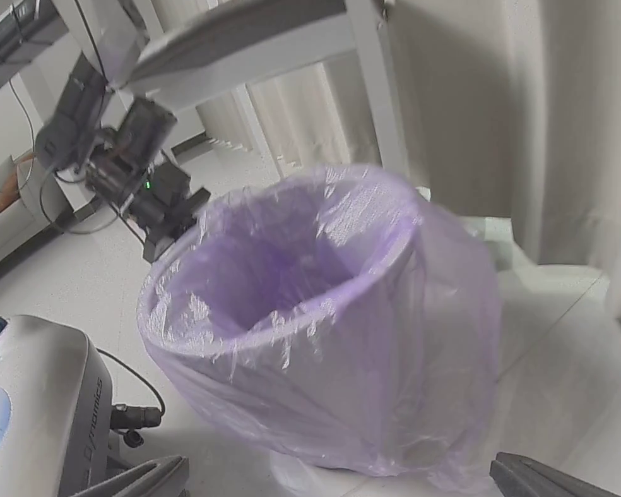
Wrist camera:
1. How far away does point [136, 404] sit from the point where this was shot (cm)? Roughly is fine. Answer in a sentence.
It's roughly 48 centimetres from the lens.
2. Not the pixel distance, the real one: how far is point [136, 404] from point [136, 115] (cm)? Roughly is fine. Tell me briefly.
About 44 centimetres.
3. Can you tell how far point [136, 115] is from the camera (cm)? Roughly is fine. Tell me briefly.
Looks like 33 centimetres.
